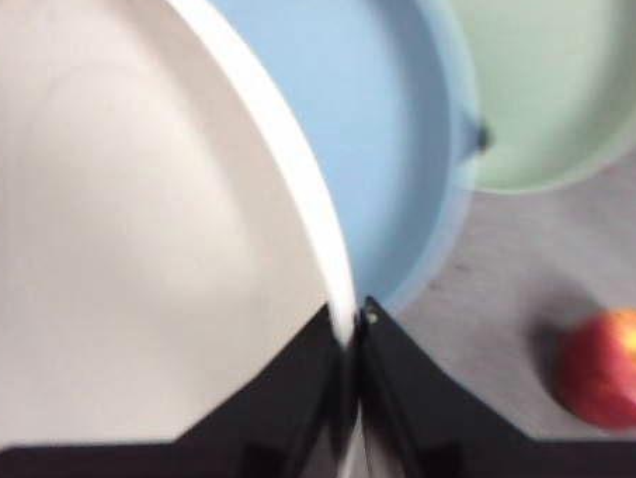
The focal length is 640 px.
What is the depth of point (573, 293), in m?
0.43
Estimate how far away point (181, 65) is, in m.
0.14
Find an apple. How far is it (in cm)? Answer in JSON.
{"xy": [628, 366], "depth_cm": 35.3}
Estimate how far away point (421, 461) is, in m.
0.07
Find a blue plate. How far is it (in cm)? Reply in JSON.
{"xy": [357, 38], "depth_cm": 28.9}
